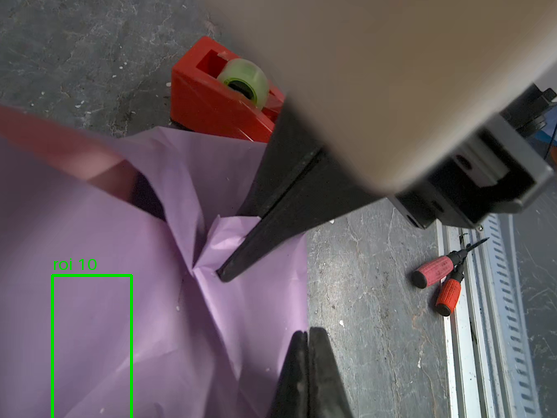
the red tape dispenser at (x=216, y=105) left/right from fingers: Left: 81 mm
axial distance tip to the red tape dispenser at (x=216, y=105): 195 mm
